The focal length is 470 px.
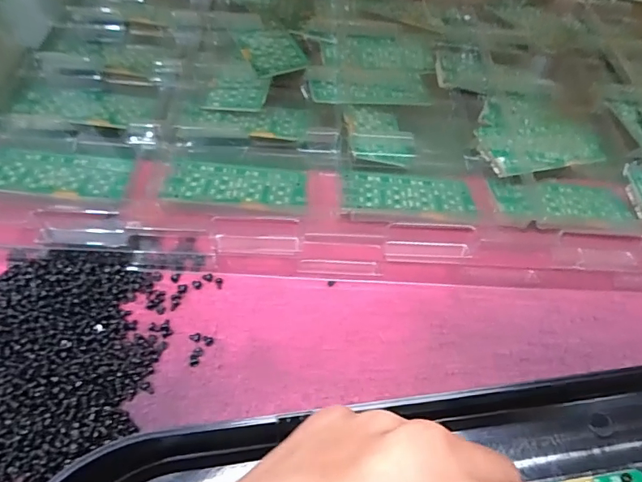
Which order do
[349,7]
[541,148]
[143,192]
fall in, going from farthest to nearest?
1. [349,7]
2. [541,148]
3. [143,192]

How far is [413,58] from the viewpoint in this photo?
0.408m

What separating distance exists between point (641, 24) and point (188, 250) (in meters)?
0.484

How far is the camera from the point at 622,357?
0.901 feet

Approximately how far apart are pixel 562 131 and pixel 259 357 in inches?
11.29

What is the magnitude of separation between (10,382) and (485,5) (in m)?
0.484

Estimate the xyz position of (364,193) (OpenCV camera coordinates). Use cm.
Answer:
(2.9, -3.2, 31.7)

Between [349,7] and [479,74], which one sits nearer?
[479,74]

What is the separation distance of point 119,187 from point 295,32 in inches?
8.28

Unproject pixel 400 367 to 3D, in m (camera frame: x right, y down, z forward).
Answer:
(0.044, 0.071, 0.263)

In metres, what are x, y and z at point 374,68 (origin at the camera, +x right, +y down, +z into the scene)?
(0.044, -0.144, 0.395)

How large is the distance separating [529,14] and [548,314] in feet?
1.021

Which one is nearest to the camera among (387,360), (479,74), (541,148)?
(387,360)

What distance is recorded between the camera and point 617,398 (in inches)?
10.00

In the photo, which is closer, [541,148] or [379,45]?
[541,148]

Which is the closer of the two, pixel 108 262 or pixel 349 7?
pixel 108 262

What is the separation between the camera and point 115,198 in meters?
0.297

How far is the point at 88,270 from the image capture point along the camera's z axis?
0.275 metres

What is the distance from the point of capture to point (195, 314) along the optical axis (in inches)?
10.72

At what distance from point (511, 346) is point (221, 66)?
0.302 metres

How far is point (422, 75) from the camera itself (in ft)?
1.303

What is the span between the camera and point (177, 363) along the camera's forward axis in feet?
0.842

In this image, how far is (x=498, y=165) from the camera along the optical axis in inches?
12.98
